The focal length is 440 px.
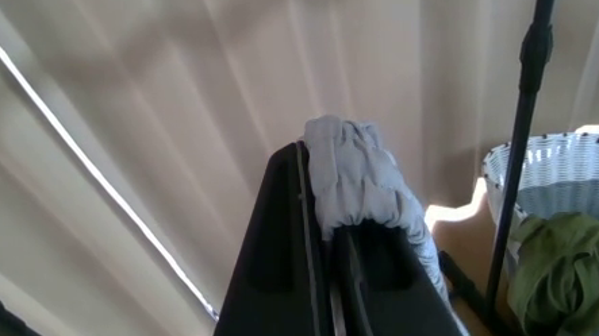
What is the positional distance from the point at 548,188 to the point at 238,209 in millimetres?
646

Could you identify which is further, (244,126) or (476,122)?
(476,122)

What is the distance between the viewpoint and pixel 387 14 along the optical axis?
750mm

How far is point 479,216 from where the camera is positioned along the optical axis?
4.129 feet

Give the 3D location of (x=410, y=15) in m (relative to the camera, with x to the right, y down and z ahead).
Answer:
(0.186, -0.260, 0.763)

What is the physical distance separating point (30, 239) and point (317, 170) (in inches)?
30.27

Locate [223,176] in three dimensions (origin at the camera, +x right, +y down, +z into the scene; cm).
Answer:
(-14.0, 1.4, 79.6)

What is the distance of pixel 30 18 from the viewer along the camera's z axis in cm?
49.1

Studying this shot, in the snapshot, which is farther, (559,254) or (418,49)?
(418,49)

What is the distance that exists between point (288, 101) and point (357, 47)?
0.156 m

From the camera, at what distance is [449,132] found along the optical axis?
41.16 inches

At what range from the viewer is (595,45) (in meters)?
1.117

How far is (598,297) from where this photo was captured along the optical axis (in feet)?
2.123

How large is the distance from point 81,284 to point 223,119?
1.432 feet

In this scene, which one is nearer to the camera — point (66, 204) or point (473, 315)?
point (66, 204)

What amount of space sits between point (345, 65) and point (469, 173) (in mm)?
585

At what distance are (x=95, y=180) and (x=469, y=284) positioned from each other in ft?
3.024

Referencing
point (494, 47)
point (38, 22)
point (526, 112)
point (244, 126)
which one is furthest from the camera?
point (494, 47)

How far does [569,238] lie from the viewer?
2.150 ft

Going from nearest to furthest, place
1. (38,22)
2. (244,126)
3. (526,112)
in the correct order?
(38,22) → (526,112) → (244,126)

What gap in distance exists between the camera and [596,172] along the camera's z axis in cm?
89.8

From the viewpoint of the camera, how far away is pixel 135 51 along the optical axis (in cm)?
60.4

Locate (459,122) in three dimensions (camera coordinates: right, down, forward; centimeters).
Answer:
(36.3, -10.6, 103.4)
